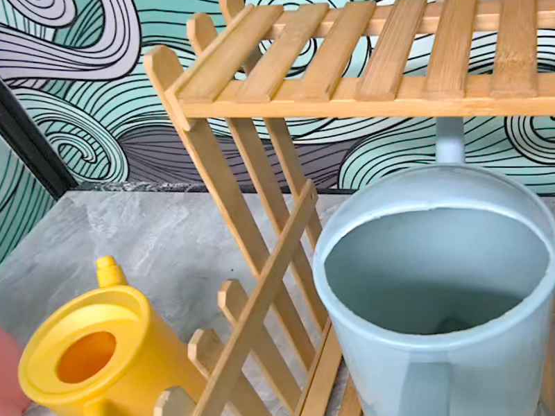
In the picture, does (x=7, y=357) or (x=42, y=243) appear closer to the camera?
(x=7, y=357)

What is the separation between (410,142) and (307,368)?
0.290m

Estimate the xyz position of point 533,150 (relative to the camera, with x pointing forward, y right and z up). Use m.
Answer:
(0.498, 0.300, 0.066)

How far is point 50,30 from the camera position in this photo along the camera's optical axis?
67.4 cm

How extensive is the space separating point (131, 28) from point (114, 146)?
19.1 centimetres

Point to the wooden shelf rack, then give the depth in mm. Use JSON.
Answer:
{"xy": [517, 56], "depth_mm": 205}

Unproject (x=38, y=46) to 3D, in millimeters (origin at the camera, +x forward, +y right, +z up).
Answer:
(697, -277, 183)

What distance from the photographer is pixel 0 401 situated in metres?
0.486

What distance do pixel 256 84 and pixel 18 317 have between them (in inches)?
18.19

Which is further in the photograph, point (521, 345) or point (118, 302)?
point (118, 302)

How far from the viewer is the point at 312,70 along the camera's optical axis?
25.4cm

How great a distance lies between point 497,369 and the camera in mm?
188

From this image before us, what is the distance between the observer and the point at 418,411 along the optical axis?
0.167 m

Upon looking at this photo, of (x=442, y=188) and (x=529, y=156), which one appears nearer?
(x=442, y=188)

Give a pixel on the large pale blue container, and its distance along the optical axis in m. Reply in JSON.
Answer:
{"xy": [441, 338], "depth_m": 0.180}

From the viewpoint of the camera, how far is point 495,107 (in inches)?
7.81

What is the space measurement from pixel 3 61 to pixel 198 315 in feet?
1.424

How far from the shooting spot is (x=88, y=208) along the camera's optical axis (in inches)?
27.88

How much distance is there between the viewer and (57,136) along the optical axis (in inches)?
31.31
